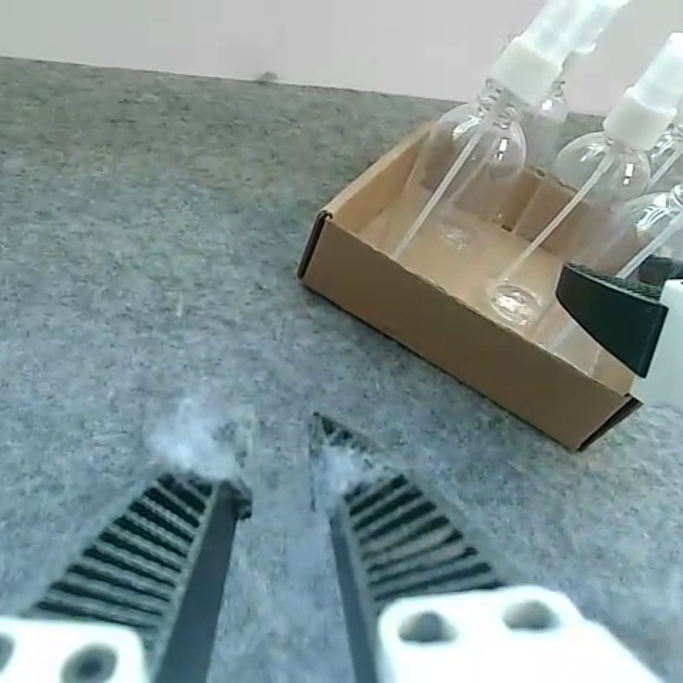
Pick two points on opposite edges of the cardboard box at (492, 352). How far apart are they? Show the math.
True span ≈ 15.2 cm
Edges: (347, 188), (578, 449)
Apparent span = sqrt((578 - 347)^2 + (449 - 188)^2) = 349 px
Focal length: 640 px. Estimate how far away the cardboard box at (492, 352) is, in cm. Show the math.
Depth = focal length * true span / apparent span = 640 * 15.2 / 349 = 27.9 cm
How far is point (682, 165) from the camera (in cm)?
30.5
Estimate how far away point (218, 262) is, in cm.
30.4
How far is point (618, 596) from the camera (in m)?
0.231
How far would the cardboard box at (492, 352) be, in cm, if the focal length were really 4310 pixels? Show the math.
Depth = focal length * true span / apparent span = 4310 * 15.2 / 349 = 187.7 cm
